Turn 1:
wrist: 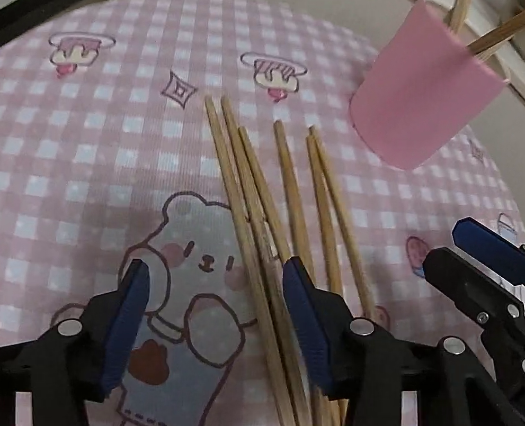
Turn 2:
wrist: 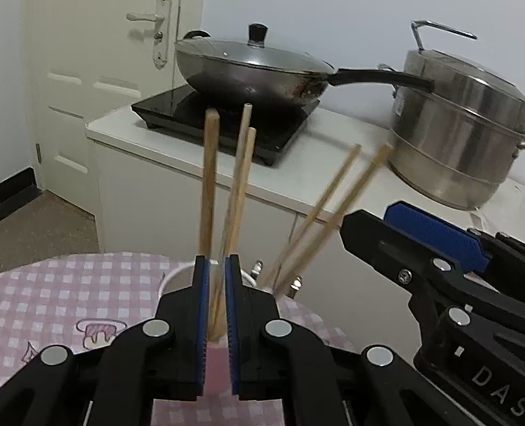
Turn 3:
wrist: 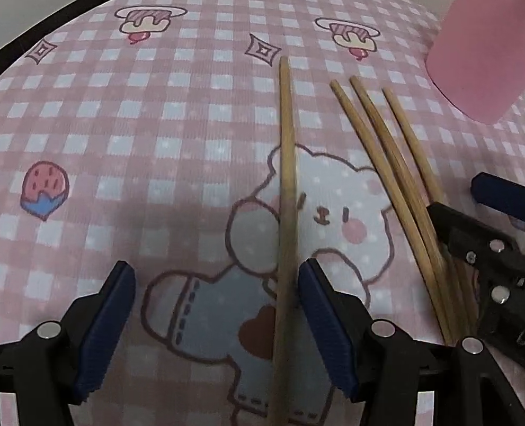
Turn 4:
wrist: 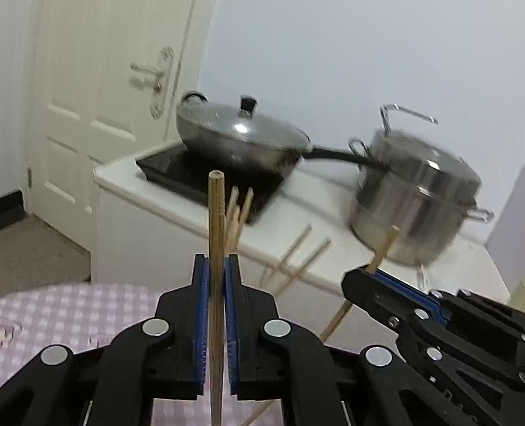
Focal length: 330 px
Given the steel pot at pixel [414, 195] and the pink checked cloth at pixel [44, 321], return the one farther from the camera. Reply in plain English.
Farther: the steel pot
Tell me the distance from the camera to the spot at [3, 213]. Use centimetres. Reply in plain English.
About 135.8 cm.
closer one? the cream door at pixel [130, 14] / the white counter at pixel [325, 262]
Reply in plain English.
I'd say the white counter.
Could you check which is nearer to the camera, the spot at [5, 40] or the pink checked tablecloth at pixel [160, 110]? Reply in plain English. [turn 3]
I'd say the pink checked tablecloth at pixel [160, 110].
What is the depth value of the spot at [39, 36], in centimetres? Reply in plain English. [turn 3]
The depth is 103.4 cm.
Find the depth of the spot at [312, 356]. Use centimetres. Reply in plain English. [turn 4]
The depth is 7.1 cm.
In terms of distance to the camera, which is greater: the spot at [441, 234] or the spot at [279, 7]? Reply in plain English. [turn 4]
The spot at [279, 7].
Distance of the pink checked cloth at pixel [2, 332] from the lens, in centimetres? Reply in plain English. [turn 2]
The depth is 24.4 cm.
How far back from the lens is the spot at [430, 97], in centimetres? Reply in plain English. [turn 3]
Depth: 19.5 cm.
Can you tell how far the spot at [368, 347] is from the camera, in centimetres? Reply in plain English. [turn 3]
The spot at [368, 347] sits about 7.7 cm away.
